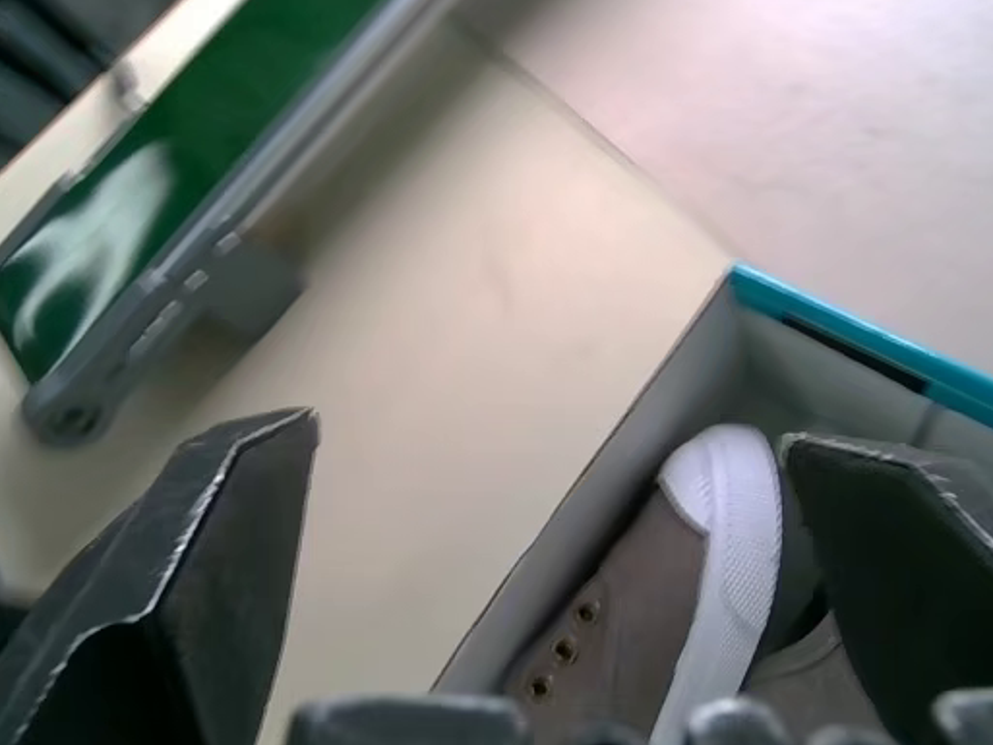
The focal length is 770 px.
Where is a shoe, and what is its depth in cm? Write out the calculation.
Location: (655, 639)
Opposite edges: (605, 558), (749, 666)
Apparent size = √((749 − 605)² + (666 − 558)²) = 180 px
True size ≈ 5.3 cm
Depth = focal length × true size ÷ apparent size = 770 × 5.3 ÷ 180 = 22.7 cm
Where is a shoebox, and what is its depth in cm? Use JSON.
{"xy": [875, 393], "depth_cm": 21.4}
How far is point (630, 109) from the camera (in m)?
0.34
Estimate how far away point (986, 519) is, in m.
0.07
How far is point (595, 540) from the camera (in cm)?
25.4
